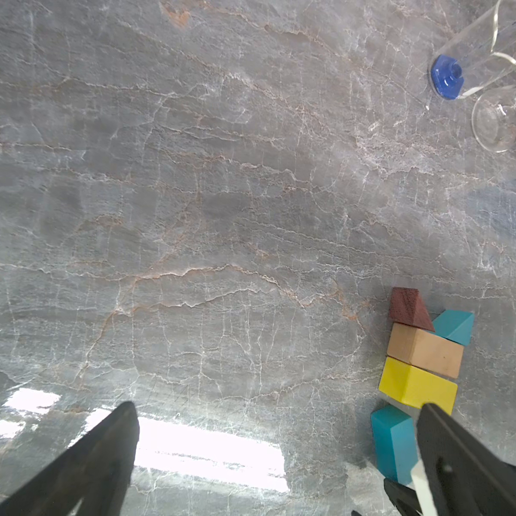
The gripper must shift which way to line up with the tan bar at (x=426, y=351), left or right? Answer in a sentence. To reach the tan bar at (x=426, y=351), the hand has to go right.
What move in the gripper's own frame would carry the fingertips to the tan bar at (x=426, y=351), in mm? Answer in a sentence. The fingertips will meet the tan bar at (x=426, y=351) after a gripper-frame move of 130 mm right, 91 mm down and 123 mm forward.
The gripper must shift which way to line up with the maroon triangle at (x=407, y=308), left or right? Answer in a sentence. To reach the maroon triangle at (x=407, y=308), the hand has to go right.
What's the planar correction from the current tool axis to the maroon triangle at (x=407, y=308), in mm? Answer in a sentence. To line the gripper up with the maroon triangle at (x=407, y=308) in its own frame, it should move 115 mm right and 63 mm down.
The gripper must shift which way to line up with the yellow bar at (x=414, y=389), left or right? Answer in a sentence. To reach the yellow bar at (x=414, y=389), the hand has to go right.
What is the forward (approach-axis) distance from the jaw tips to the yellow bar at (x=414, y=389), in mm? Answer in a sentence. The gripper's remaining advance to be level with the yellow bar at (x=414, y=389) is 105 mm.
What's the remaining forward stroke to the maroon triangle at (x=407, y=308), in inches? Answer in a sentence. Only counting the approach direction, the maroon triangle at (x=407, y=308) is forward of the fingertip plane by 5.6 in.
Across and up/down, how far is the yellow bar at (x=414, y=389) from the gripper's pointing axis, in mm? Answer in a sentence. Aligning the claw with the yellow bar at (x=414, y=389) in the gripper frame takes 117 mm right and 113 mm down.
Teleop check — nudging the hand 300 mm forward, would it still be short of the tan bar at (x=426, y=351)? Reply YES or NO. NO.
